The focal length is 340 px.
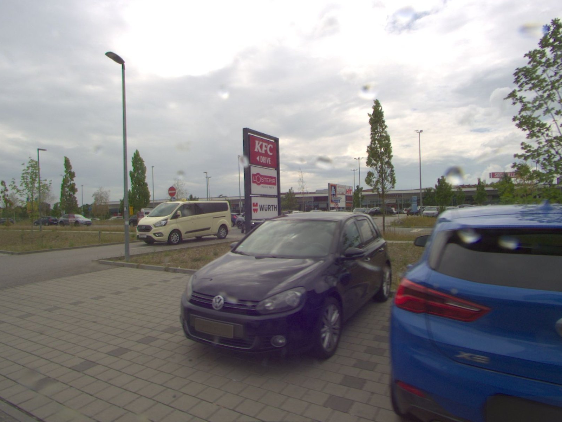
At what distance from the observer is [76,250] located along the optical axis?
13862mm

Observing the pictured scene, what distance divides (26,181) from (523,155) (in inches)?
1042

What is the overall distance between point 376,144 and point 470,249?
1756 cm

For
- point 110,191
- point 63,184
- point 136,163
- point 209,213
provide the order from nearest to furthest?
point 209,213 → point 136,163 → point 63,184 → point 110,191

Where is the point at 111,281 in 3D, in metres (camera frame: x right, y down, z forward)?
(-3.79, 1.52, 7.53)

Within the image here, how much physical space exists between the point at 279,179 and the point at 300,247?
9.86m

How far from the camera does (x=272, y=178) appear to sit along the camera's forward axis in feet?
48.4

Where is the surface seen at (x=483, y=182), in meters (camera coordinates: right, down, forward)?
(34.04, -4.59, 59.63)

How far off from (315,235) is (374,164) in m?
13.9

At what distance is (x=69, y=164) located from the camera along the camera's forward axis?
35046 millimetres

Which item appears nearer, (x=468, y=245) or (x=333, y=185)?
(x=468, y=245)

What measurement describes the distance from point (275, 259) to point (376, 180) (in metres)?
16.3

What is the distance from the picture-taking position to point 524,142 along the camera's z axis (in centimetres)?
944

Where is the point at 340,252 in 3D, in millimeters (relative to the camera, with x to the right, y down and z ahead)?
(723, 486, 4197)

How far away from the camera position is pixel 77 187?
35608 millimetres

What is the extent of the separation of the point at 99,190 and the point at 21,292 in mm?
62838

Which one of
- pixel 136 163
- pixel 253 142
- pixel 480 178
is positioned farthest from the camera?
pixel 480 178

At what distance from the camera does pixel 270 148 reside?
47.9 feet

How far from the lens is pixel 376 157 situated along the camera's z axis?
727 inches

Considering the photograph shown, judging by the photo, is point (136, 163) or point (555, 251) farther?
point (136, 163)

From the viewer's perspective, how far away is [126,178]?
10.5 m

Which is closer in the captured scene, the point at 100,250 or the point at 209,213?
the point at 100,250

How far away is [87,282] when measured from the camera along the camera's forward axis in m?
7.49
